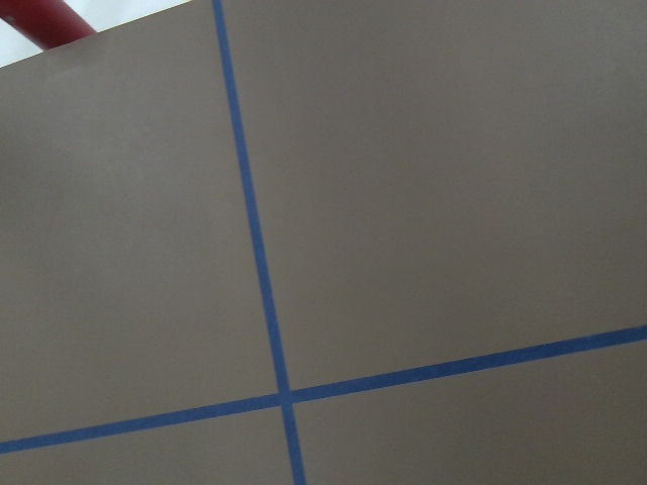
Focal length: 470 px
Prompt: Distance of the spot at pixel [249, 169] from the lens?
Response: That's 40.4 cm.

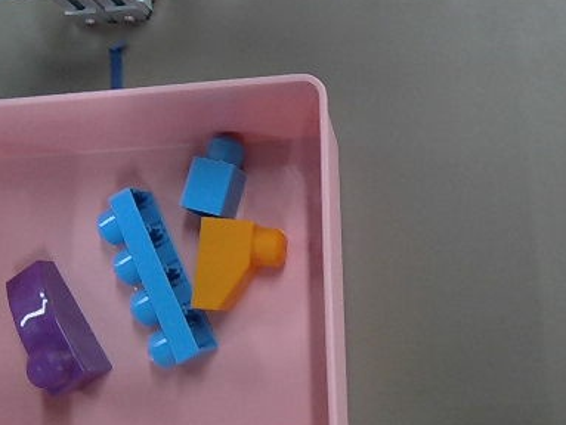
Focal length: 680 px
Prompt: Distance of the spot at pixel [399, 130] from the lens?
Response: That's 49.5 cm.

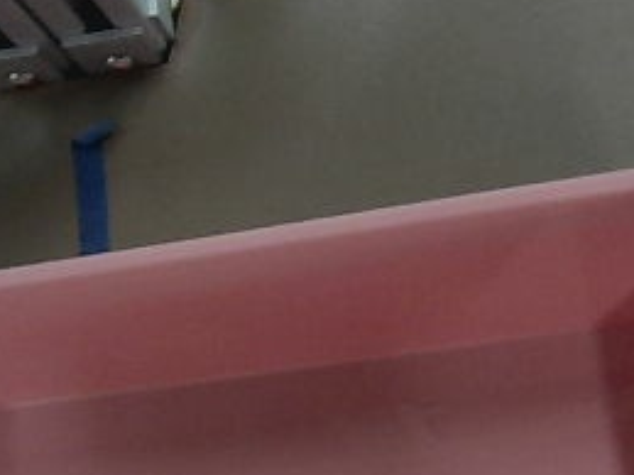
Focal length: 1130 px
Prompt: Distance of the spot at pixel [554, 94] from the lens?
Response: That's 34.6 cm.

